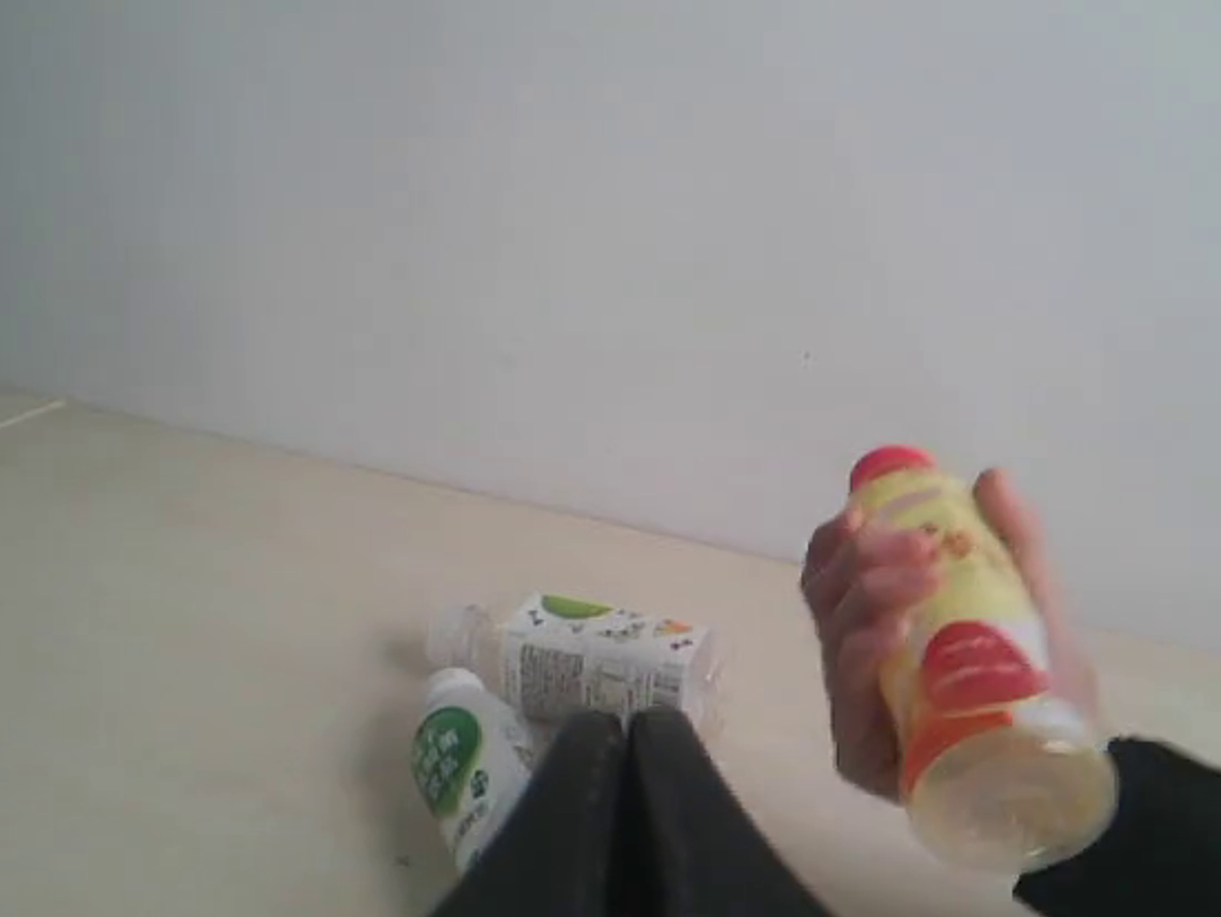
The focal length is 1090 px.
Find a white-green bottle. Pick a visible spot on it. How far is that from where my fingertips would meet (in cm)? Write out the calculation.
Where the fingertips would meet: at (613, 776), depth ≈ 12.0 cm
White-green bottle: at (471, 760), depth ≈ 53.3 cm
Ahead = object depth − fingertip depth = 53.3 − 12.0 = 41.3 cm
Right of the fingertips ≈ -7.1 cm
Down from the fingertips ≈ 10.2 cm
Total distance = √(ahead² + right² + down²) = √(41.3² + (-7.1)² + 10.2²) = 43.1 cm
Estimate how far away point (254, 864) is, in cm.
55.1
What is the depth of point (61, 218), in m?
1.04
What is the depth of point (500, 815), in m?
0.50
